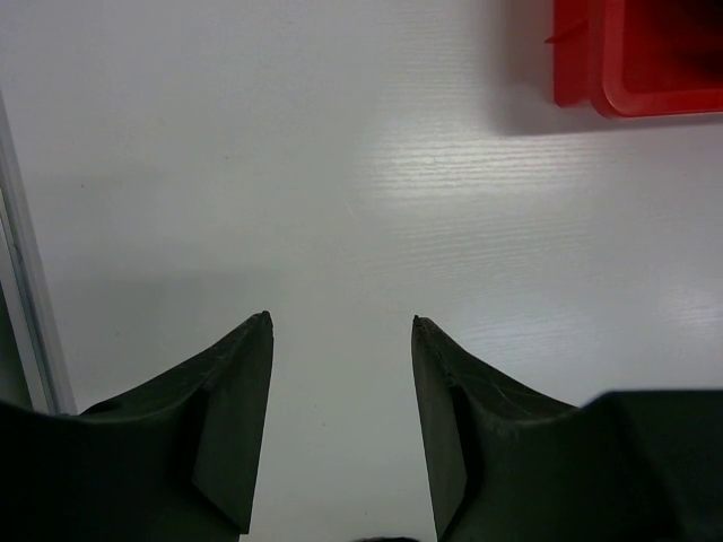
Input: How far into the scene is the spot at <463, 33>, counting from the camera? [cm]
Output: 29.8 centimeters.
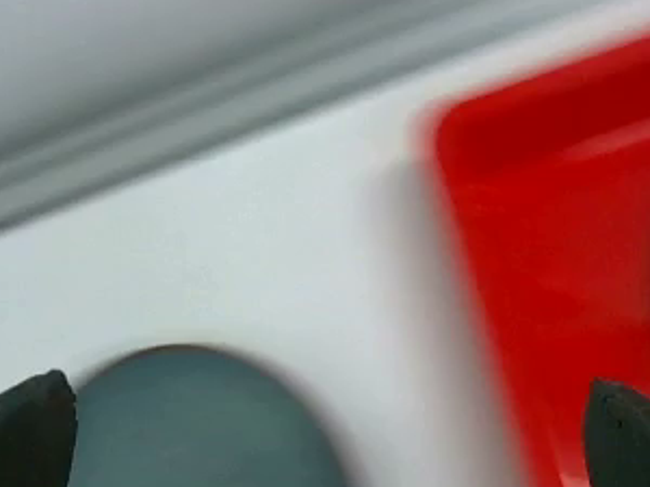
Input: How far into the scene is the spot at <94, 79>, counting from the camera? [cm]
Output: 57.0 centimeters.
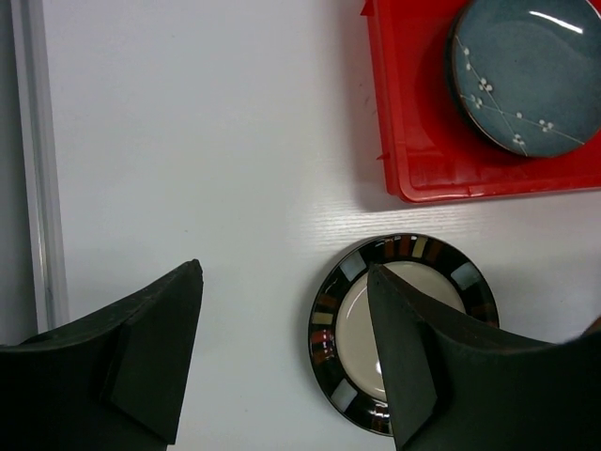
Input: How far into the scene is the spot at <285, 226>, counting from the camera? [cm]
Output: 41.7 centimeters.
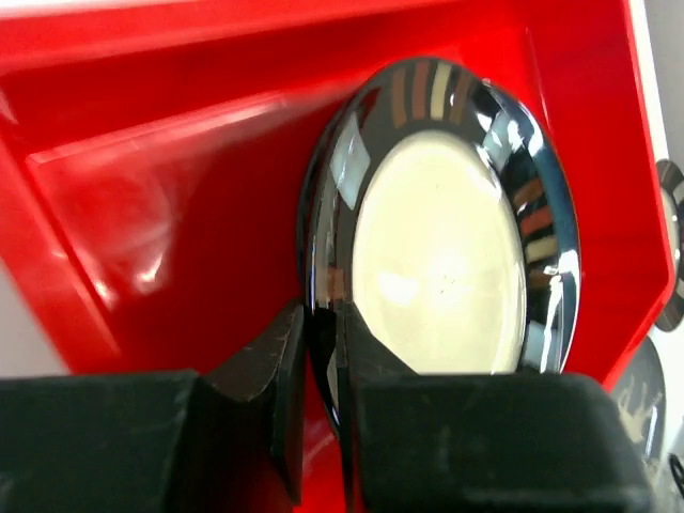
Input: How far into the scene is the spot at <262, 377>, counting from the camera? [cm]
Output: 7.8 centimeters.
